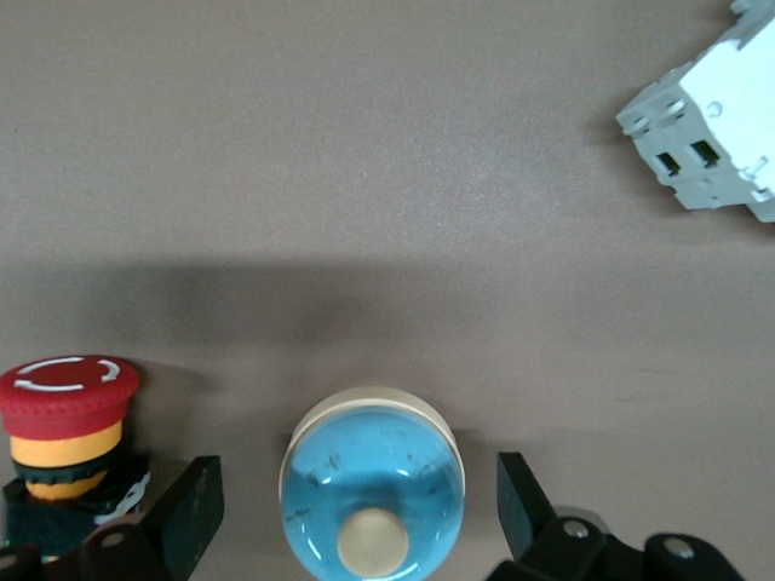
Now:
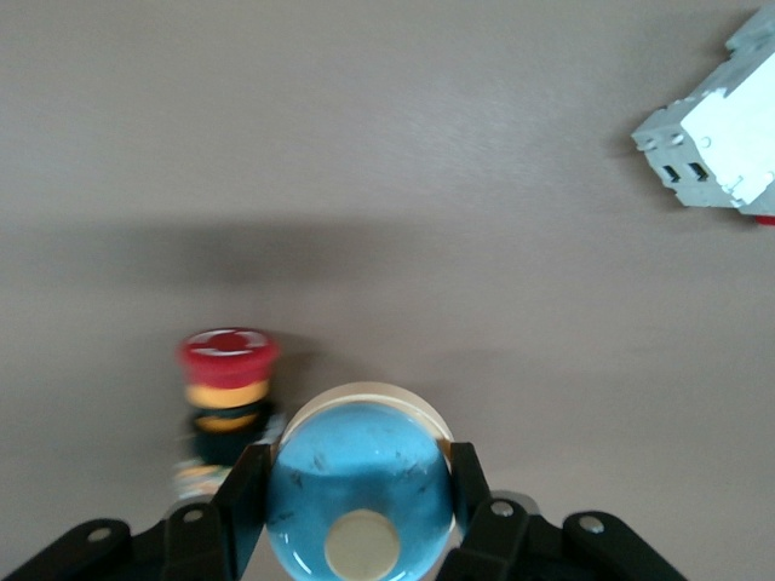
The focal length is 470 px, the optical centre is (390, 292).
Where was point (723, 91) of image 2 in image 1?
[736, 42]
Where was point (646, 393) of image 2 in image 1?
[646, 458]
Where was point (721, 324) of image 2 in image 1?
[741, 367]
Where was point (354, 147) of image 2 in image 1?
[258, 124]
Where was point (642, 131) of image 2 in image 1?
[629, 108]
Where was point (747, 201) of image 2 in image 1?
[773, 192]
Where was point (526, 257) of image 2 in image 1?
[482, 271]
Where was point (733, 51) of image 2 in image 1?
[742, 14]
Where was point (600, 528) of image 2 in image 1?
on the gripper
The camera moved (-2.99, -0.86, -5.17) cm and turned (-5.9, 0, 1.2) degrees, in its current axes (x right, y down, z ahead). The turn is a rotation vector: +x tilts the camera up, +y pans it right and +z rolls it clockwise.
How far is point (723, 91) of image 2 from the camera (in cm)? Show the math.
Same point in image 1: (736, 42)
Lens distortion: small
With the camera's turn undone = (736, 42) rotated by (5.9, 0, -1.2) degrees = (752, -32)
Disparity in y = -32 - 91 = -123 px
Pixels from centre = -32 - 292 = -324 px
Depth = (focal length * move down - pixels from centre * move ahead) / disparity = (470 * (-0.86) - (-324) * (-5.17)) / (-123) = (-404.2 - 1675.08) / (-123) = -2079.28 / (-123) = 16.9 cm
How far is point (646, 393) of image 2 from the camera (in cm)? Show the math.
Same point in image 1: (646, 458)
Lens distortion: small
With the camera's turn undone = (646, 458) rotated by (5.9, 0, -1.2) degrees = (641, 400)
Disparity in y = 400 - 393 = 7 px, too small to triangulate
Depth by eye ≈ 22.8 cm
